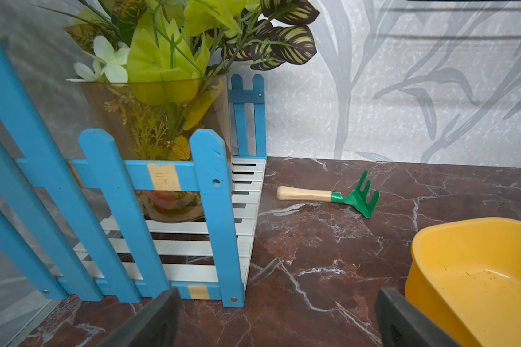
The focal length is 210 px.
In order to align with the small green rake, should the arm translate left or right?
right
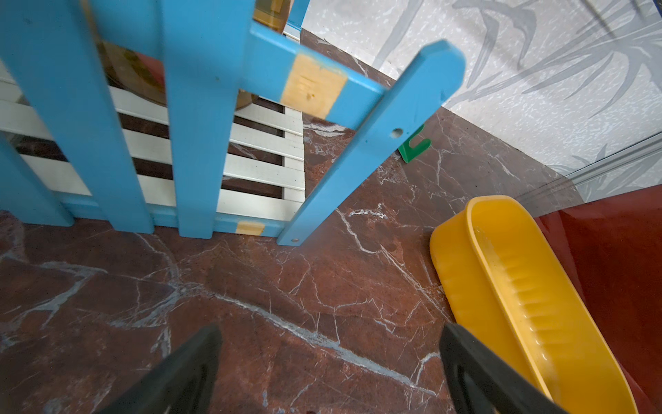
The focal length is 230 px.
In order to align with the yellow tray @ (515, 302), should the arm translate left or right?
right
